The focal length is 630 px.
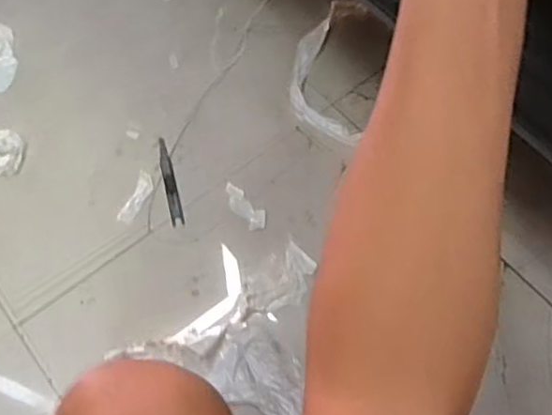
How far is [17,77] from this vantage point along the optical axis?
106.7cm

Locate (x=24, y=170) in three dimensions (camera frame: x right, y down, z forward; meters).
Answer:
(-0.401, -0.059, 0.980)

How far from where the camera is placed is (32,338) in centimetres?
85.8

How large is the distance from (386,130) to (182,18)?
0.905 m

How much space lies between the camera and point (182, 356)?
0.815 metres

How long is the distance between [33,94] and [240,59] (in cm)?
36.1

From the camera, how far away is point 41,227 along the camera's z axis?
935mm

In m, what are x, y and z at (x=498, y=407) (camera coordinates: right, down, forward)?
(0.289, 0.260, 0.835)

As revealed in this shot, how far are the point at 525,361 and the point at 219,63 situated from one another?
2.184 ft

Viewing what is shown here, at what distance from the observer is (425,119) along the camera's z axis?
0.291 metres

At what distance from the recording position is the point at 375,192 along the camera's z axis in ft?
0.955

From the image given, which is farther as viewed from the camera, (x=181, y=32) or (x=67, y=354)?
(x=181, y=32)

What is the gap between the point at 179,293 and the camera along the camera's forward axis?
898 mm

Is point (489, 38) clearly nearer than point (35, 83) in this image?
Yes

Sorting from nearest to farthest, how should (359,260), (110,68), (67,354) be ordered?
(359,260) < (67,354) < (110,68)

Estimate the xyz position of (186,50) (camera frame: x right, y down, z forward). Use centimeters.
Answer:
(-15.9, -27.6, 109.5)

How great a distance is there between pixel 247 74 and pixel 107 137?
260mm

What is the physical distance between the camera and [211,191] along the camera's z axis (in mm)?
971

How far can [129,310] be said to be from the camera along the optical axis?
2.899 feet

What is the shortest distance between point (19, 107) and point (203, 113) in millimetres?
314

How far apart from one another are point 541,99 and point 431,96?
336 millimetres

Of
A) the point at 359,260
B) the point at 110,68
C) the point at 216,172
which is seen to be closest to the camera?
the point at 359,260

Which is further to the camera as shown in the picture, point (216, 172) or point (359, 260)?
point (216, 172)
